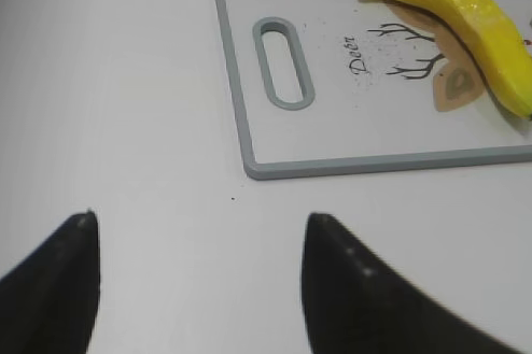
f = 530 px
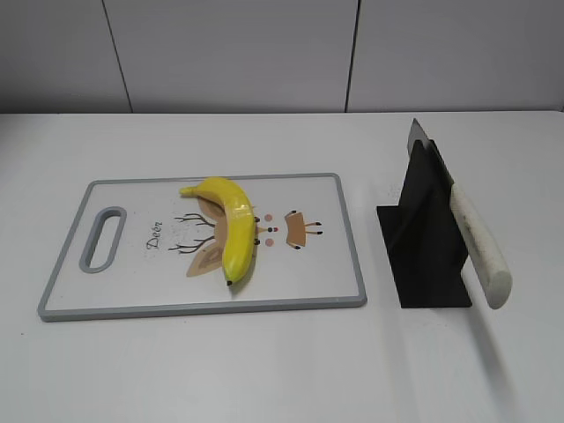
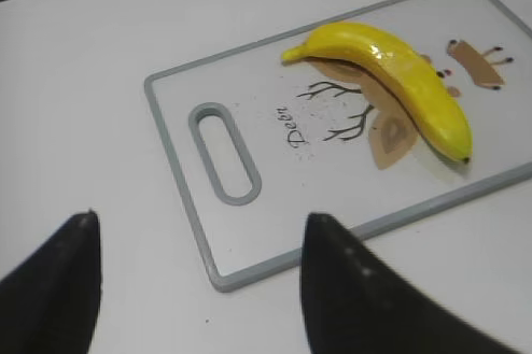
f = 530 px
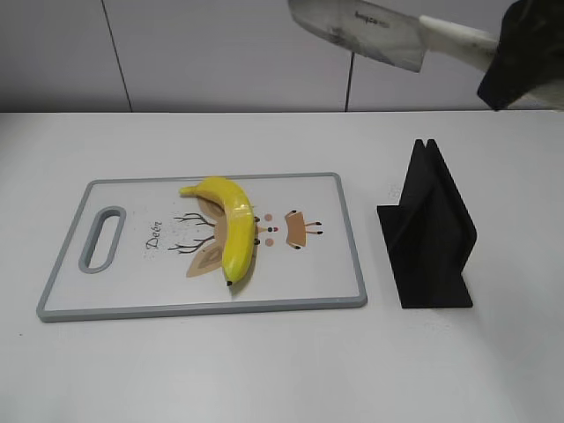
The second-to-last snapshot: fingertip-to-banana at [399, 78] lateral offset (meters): right by 0.174
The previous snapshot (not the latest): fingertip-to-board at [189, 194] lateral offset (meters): left by 0.006
